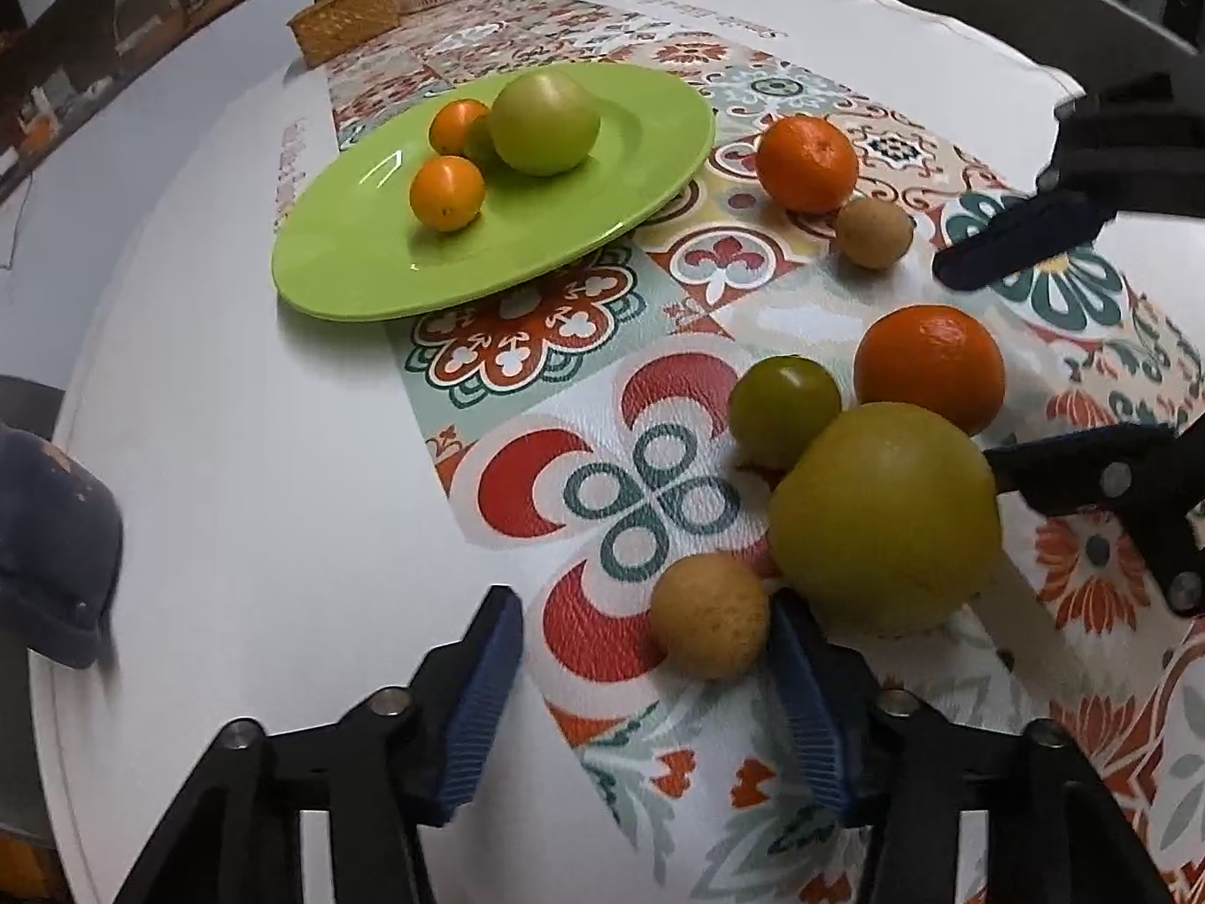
> In this picture, how far from the camera is the smooth green plate at (346, 271) (mm)? Number only.
194
> What's the actual width across the small round tan fruit at (709, 616) (mm)? Number only.
26
> Which is nearer in depth, the small round tan fruit at (709, 616) or the green apple at (545, 122)?
small round tan fruit
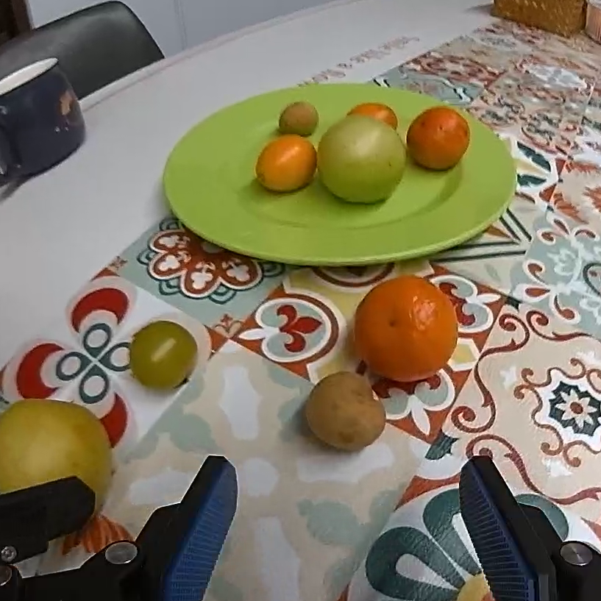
> In this picture, how far from the camera is the green apple at (363, 159) (mm)? Number only.
220
> What's the actual width across the brown kiwi at (345, 410) (mm)? Number only.
27
> Which is nearer in depth, the loose orange at (404, 328) or the dark blue mug at (30, 118)?
loose orange
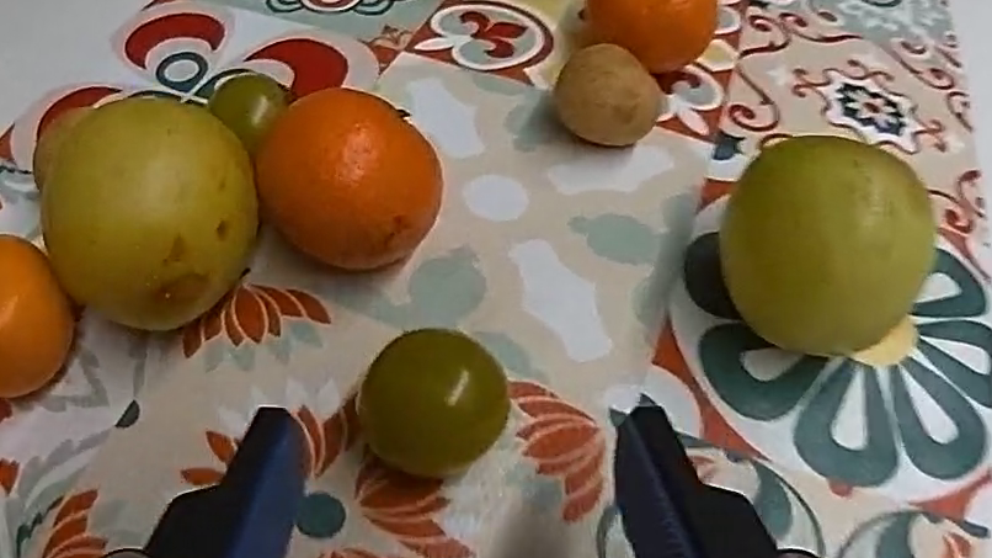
> In this picture, how far from the camera is the small green fruit at (433, 402) (mm)? Number only.
131
> What's the actual width across the small green fruit at (433, 402) (mm)? Number only.
29
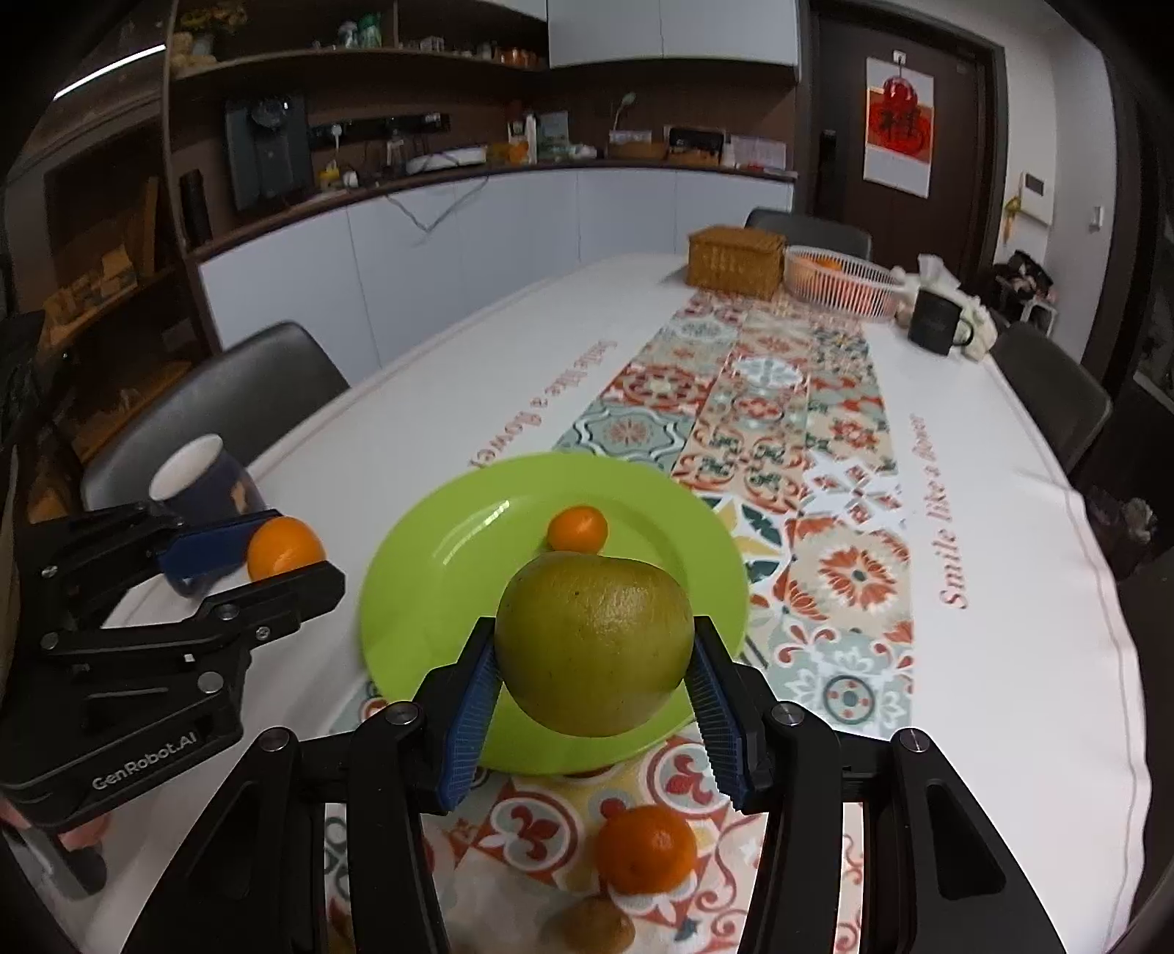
> In this picture, how far from the camera is the large green fruit at (595, 643) (mm)? Number only.
88
> What's the actual width across the large green fruit at (595, 643) (mm)? Number only.
45
